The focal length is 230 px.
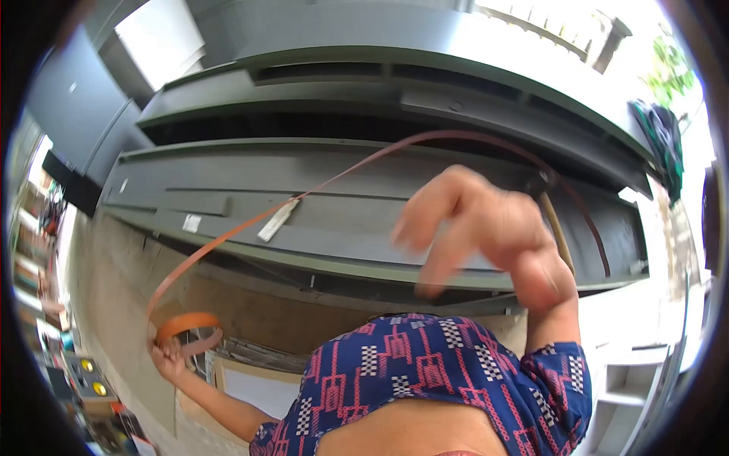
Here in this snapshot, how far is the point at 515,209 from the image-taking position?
0.105 m

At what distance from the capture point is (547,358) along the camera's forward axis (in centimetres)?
15.7

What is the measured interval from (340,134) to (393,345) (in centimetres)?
60.6

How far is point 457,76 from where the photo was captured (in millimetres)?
371

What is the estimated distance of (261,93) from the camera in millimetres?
589

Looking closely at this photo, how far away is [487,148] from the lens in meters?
0.435

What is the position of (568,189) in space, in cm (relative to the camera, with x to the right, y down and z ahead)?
(52.5, -7.1, 43.1)

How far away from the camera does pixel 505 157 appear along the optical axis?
0.440 m

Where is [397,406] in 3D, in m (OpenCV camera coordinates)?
(0.030, 0.179, 0.165)

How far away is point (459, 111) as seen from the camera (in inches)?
14.91

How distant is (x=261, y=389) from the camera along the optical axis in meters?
0.712

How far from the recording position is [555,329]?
0.607 ft

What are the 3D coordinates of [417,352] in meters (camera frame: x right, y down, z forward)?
(0.060, 0.156, 0.231)
